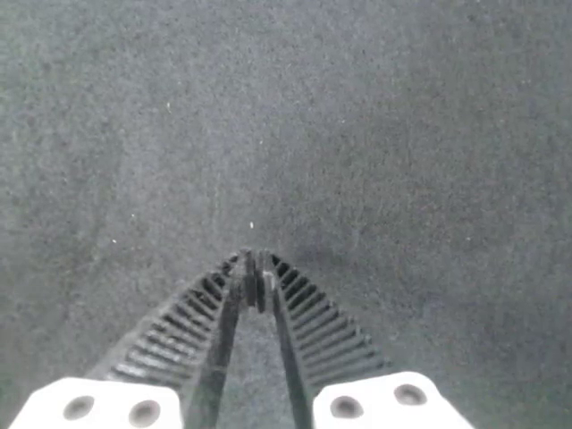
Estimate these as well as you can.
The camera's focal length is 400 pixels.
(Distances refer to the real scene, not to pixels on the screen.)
Q1. Next, the distance between the spot at (76, 148) and the spot at (166, 147). Tell me briefly.
A1. approx 31 mm

Q2. What's the length of the vector from the spot at (181, 181) to the spot at (176, 50)? Tell me briefly.
A2. ~43 mm

Q3. Where along the depth axis is the spot at (181, 181), counting from the camera? Tell me briefly.
A3. Depth: 135 mm.

Q4. How far off is the spot at (76, 148) from whoever took this picture? Tell me briefly.
A4. Around 138 mm.

Q5. The spot at (166, 147) is less than 200 mm from camera, true?
A5. Yes.

Q6. Is the camera more than 75 mm away from the spot at (176, 50)?
A6. Yes.

Q7. What's the depth of the spot at (484, 225) in this frame? Tell me briefly.
A7. 127 mm.

Q8. Distance of the spot at (533, 359) from the lens? Tell me briefly.
A8. Roughly 129 mm.

